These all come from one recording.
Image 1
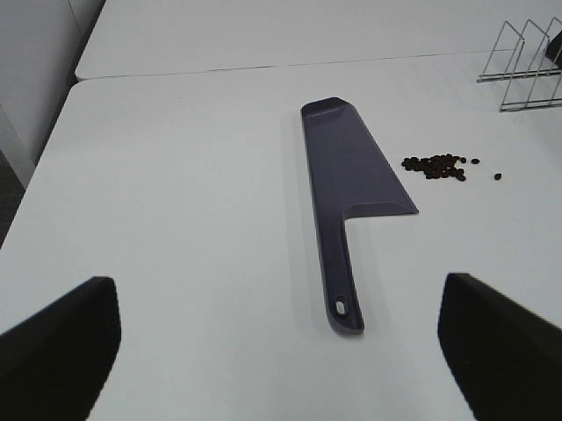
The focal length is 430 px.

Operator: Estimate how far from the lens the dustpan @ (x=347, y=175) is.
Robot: 52cm
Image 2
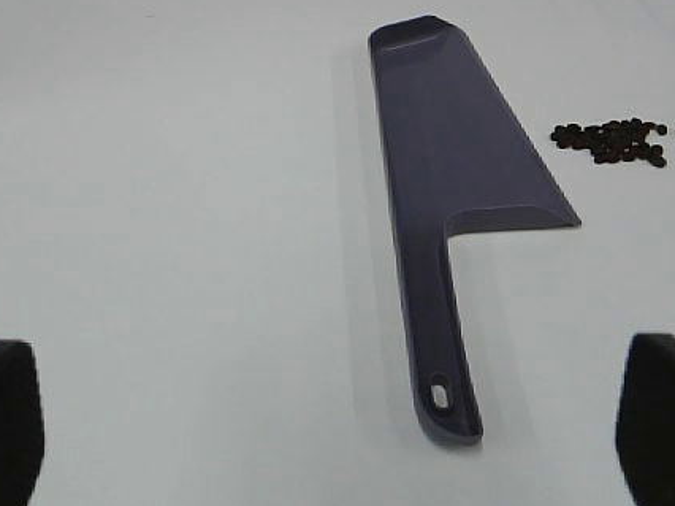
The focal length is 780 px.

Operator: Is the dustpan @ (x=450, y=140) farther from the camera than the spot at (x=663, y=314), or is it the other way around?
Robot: the dustpan @ (x=450, y=140)
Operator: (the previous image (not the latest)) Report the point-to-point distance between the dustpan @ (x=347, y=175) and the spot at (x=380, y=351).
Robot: 22cm
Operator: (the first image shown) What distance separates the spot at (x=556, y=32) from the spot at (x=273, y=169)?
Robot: 60cm
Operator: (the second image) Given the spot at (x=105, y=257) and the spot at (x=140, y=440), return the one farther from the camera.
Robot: the spot at (x=105, y=257)
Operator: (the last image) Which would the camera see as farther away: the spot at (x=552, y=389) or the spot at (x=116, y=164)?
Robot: the spot at (x=116, y=164)
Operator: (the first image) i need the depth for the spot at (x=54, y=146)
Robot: 57cm
